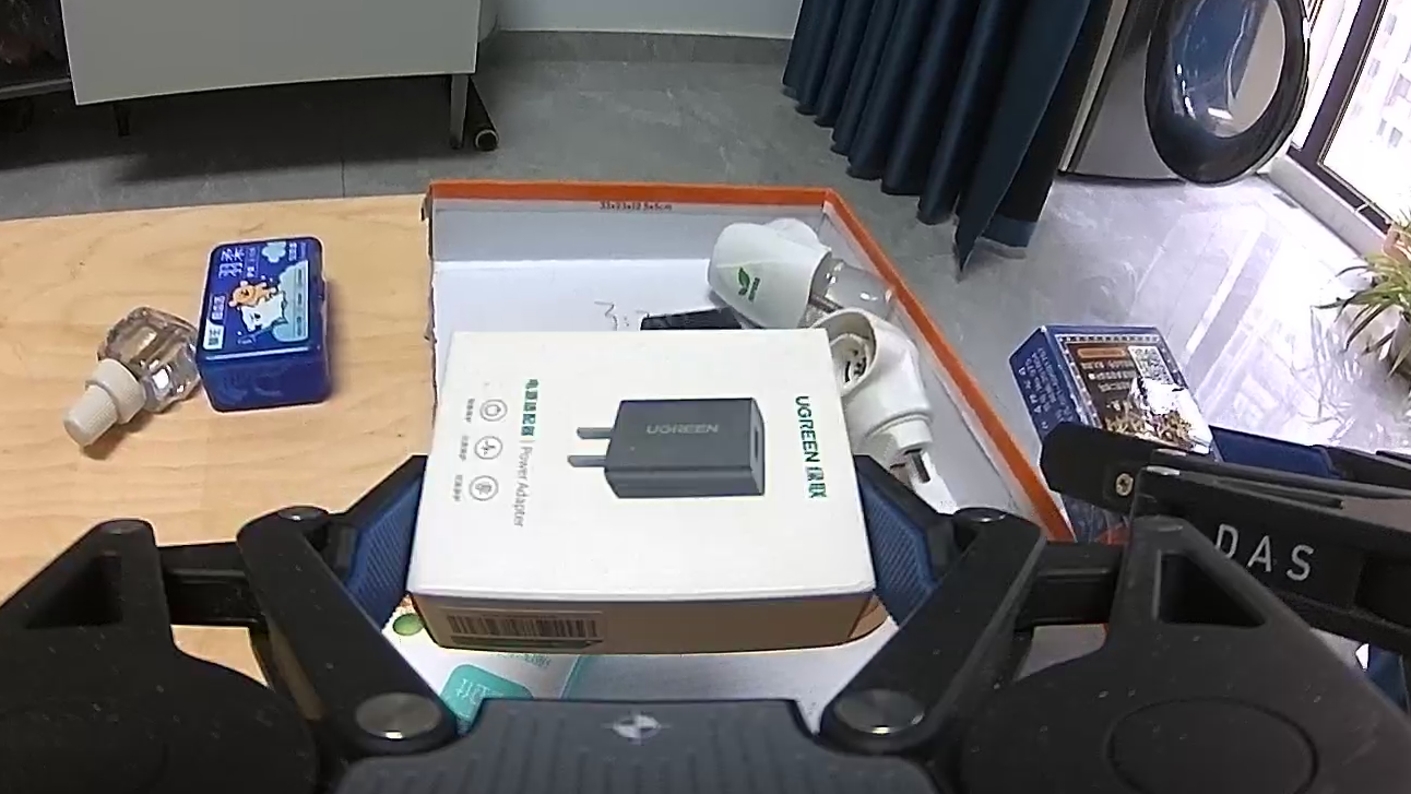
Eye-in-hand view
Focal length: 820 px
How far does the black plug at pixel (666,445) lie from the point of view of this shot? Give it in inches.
5.2in
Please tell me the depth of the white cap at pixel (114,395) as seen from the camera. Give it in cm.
28.6cm
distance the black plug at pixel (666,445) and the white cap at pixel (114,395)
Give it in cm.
27.3cm
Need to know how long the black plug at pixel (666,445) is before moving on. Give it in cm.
2.5cm
